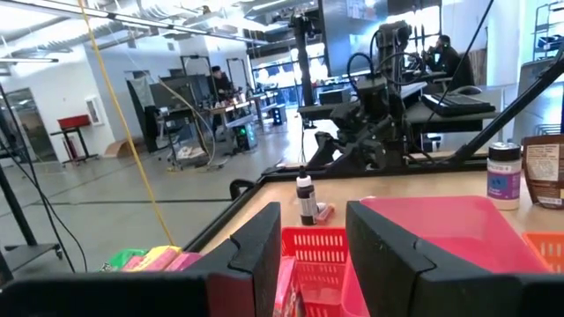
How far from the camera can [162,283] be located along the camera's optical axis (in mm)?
35

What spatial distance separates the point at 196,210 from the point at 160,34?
4042mm

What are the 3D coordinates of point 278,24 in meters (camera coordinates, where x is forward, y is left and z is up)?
(5.380, 0.104, 2.594)

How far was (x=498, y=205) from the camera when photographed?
0.489m

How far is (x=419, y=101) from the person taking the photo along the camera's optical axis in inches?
49.01

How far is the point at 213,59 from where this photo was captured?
18.557ft

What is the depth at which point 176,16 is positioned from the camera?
480.8cm

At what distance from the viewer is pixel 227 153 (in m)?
5.229

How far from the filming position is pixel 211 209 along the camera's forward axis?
2.988 m

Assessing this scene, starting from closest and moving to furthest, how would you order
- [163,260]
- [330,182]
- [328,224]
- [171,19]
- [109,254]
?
[163,260]
[328,224]
[330,182]
[109,254]
[171,19]

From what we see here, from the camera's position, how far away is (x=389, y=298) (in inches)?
2.78

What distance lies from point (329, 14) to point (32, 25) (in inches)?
232.26

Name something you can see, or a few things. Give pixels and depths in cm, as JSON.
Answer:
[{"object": "dark bottle", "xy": [306, 199], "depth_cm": 54.3}]

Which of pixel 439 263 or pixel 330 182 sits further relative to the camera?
pixel 330 182

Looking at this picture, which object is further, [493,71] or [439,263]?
[493,71]

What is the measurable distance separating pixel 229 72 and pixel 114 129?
276.0 centimetres

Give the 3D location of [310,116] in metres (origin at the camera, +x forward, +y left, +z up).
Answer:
(1.353, -0.124, 0.211)

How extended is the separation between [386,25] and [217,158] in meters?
4.616
